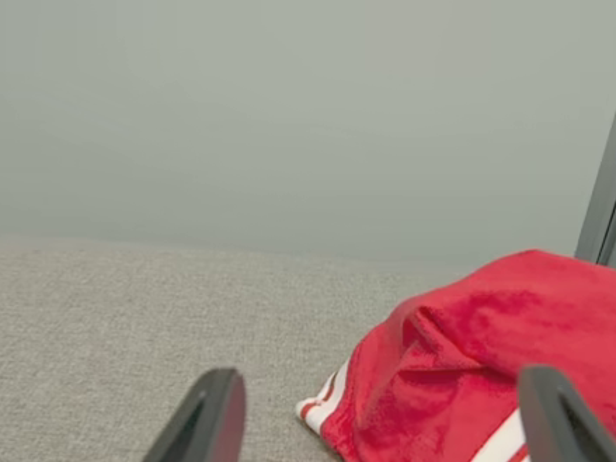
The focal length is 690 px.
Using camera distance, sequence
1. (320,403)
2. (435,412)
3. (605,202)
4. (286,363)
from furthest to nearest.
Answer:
(605,202)
(286,363)
(320,403)
(435,412)

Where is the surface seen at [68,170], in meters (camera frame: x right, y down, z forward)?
(-0.231, -0.056, 0.722)

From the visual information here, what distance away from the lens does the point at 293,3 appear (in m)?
0.647

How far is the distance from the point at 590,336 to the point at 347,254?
0.504 meters

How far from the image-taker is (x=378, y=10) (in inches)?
25.37

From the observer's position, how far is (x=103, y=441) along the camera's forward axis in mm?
268

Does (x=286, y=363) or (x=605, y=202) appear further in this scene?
(x=605, y=202)

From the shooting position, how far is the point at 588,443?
0.269ft

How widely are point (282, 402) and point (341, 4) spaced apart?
0.448 metres

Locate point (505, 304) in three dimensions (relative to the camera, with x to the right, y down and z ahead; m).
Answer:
(0.072, 0.027, 0.245)

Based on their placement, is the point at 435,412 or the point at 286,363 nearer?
the point at 435,412

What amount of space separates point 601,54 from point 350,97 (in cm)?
24.2

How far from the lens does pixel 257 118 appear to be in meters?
0.691

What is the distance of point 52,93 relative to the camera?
69.2cm

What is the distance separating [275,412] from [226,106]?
44.9cm

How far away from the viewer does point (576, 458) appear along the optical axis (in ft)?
0.255

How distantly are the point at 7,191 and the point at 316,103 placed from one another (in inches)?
12.54

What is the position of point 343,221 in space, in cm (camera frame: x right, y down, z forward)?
(3.8, -0.8, 72.9)

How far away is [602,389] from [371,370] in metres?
0.089

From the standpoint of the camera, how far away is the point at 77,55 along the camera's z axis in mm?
676

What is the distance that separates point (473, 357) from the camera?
241 millimetres

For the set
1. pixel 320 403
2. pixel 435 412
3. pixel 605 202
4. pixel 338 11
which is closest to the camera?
pixel 435 412

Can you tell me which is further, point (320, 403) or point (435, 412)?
point (320, 403)
